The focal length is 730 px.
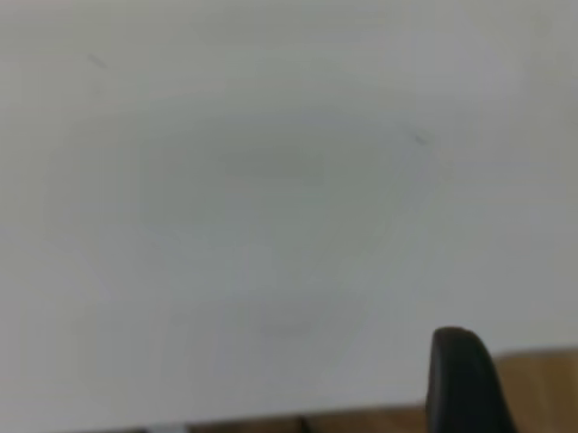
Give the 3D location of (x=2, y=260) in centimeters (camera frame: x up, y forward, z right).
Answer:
(-2.6, 44.0, -16.9)

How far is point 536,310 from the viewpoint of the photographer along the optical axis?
16.92 inches

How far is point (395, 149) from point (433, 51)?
0.242 feet

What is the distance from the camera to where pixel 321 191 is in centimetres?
45.0

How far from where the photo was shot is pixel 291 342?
426mm

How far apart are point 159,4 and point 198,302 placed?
0.200m

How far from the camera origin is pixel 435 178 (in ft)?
1.484

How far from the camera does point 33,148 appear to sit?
1.504 ft

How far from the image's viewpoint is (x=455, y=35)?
0.480 m

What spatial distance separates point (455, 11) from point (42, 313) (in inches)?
12.73

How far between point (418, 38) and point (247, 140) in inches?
5.23

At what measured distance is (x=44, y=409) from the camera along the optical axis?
1.369 ft

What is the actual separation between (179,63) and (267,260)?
142 mm

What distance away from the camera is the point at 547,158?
45.7 centimetres

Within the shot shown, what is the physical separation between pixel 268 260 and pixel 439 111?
0.146 metres

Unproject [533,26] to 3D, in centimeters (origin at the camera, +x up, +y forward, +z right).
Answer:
(12.6, 48.2, 16.2)

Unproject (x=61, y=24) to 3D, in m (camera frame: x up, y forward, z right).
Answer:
(0.125, 0.481, -0.147)

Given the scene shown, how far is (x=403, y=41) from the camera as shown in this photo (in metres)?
0.479
